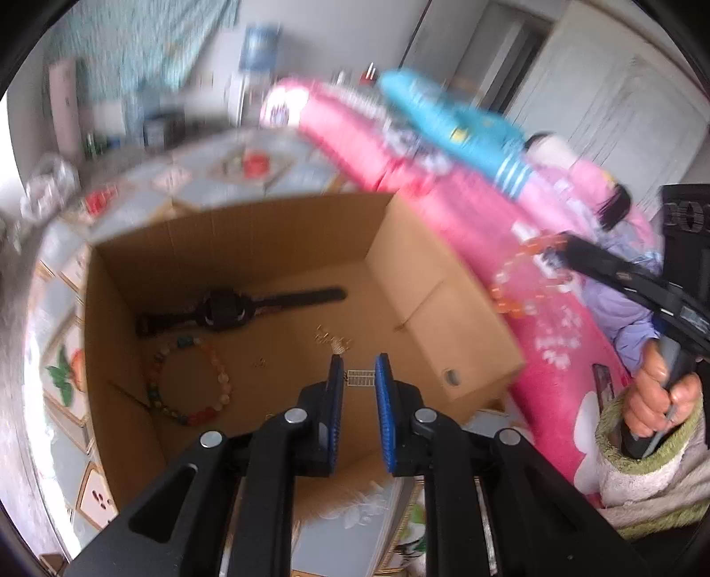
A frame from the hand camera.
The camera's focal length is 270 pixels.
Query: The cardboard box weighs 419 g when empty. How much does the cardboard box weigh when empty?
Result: The cardboard box weighs 419 g when empty.
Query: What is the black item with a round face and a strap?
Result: A wristwatch
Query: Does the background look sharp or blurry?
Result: Blurry
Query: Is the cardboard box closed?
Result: No, it's open
Query: From where this photo was taken, how far away is the open cardboard box at pixel (443, 319)? I need it in millimetres. No need to be exact.
Result: 262 millimetres.
